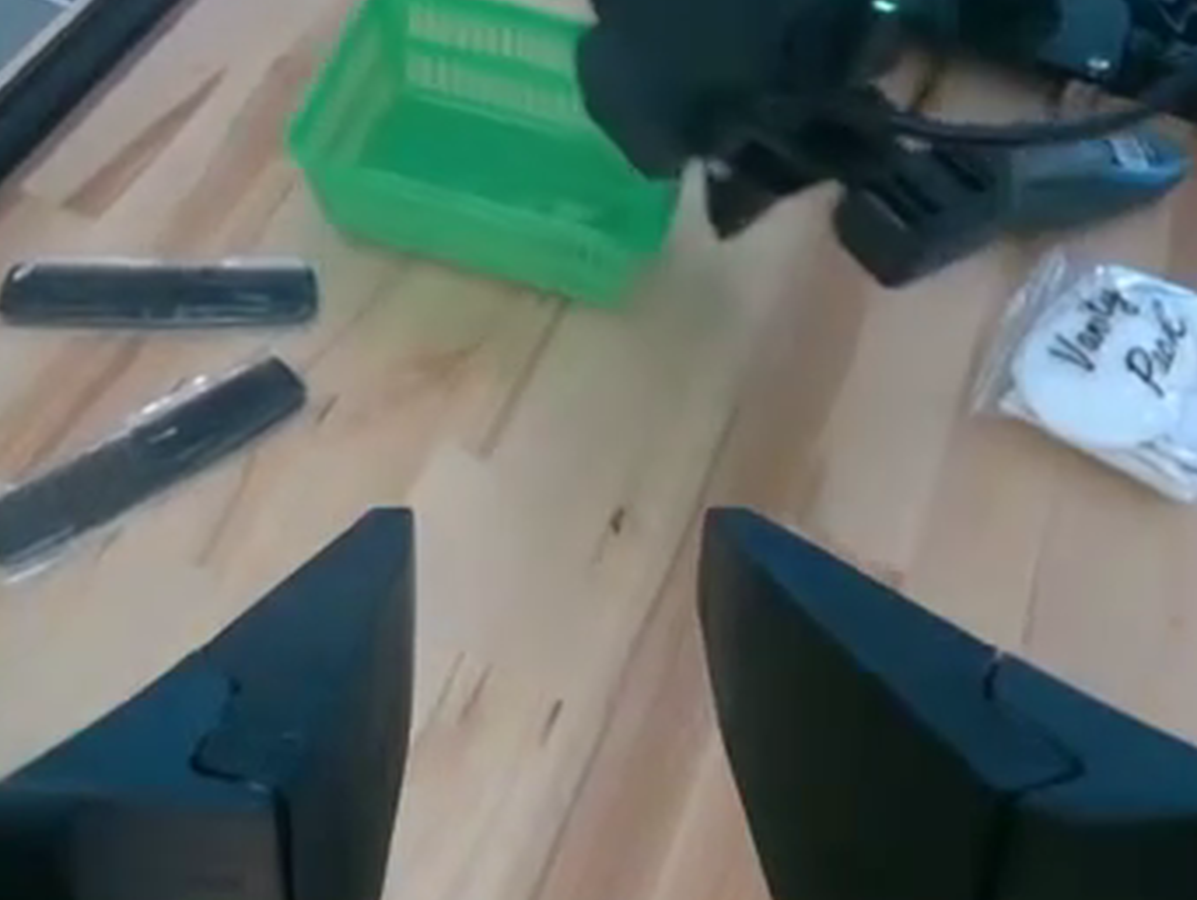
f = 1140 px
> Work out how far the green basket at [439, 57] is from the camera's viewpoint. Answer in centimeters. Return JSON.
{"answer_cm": 51.1}
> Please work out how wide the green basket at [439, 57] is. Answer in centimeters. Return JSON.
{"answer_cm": 16.0}
